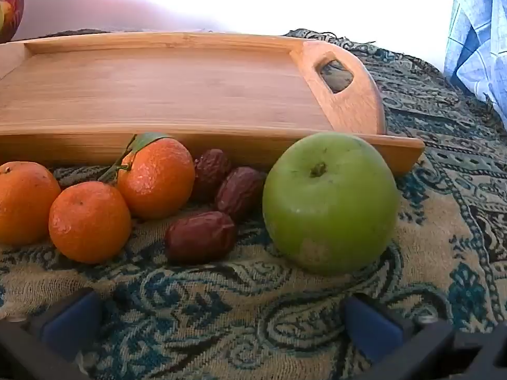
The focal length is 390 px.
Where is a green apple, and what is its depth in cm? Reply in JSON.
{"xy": [330, 194], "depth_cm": 14.1}
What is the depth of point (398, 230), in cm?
18.4
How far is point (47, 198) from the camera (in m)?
0.164
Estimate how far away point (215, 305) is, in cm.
14.9
